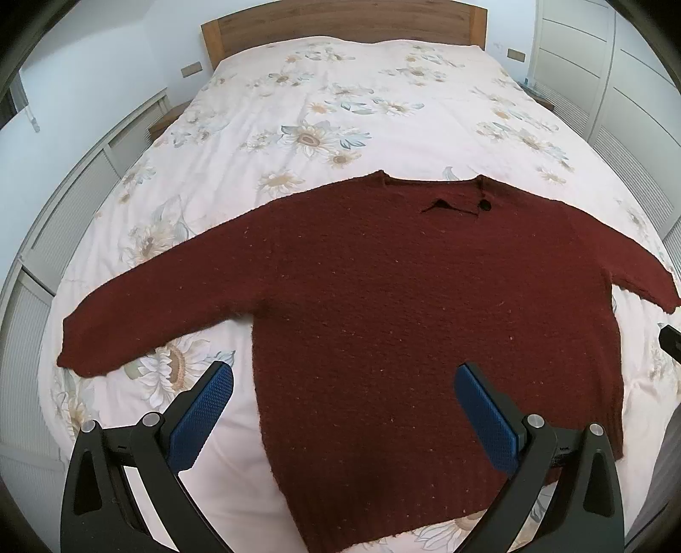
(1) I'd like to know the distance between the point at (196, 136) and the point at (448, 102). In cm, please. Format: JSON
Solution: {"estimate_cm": 74.8}
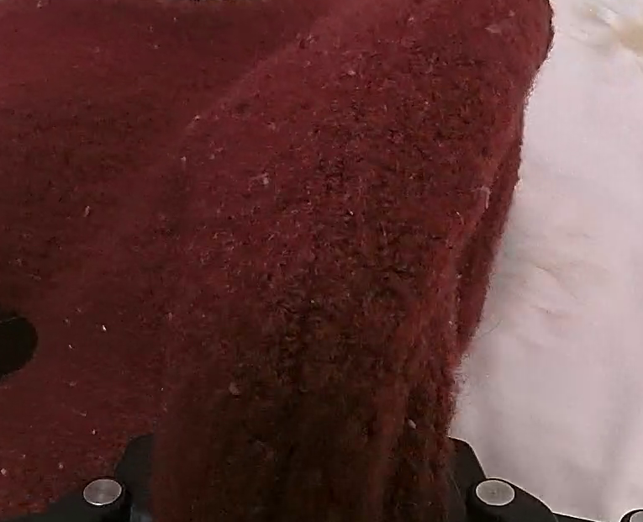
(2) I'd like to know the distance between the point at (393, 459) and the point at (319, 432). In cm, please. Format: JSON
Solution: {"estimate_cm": 1.3}
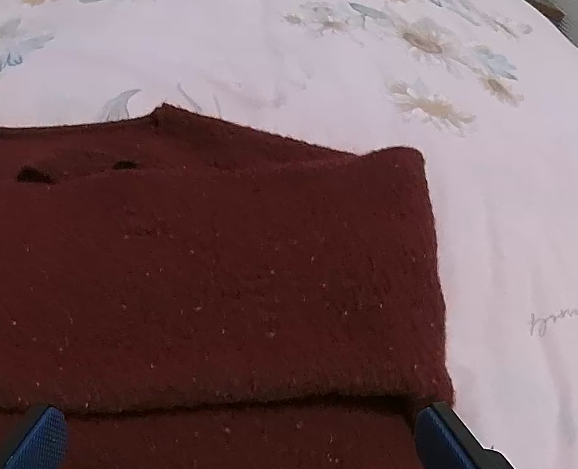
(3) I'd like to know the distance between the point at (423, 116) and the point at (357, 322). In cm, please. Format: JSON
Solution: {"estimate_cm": 22.3}
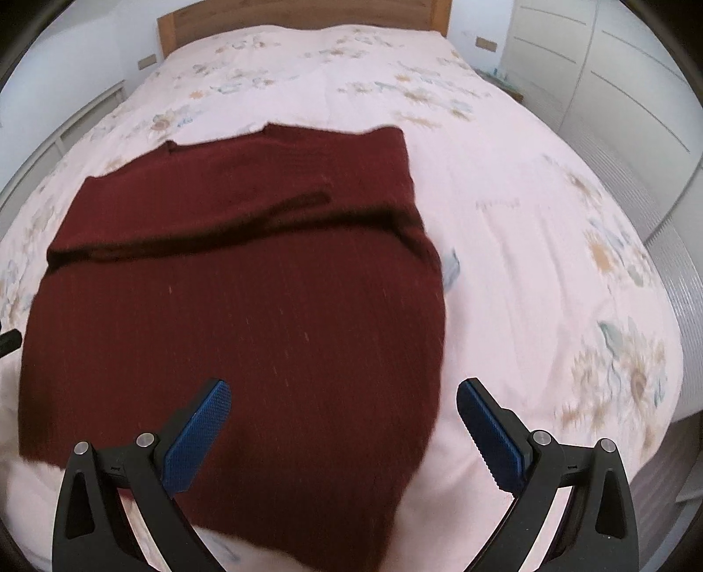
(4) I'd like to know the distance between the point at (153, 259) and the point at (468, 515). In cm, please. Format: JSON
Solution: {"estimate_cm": 33.6}
